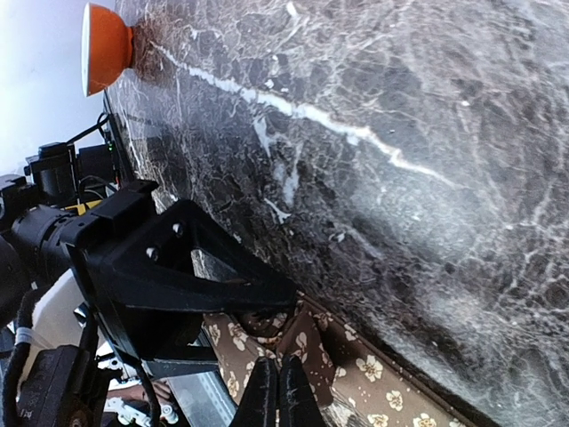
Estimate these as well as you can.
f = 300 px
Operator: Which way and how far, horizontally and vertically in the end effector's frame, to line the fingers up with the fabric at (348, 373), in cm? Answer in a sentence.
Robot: To line the gripper up with the fabric at (348, 373) in its own frame, it should move 3 centimeters right and 2 centimeters down.
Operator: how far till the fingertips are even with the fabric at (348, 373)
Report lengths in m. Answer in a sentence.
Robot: To be level with the fabric at (348, 373), the gripper must still advance 0.01 meters.
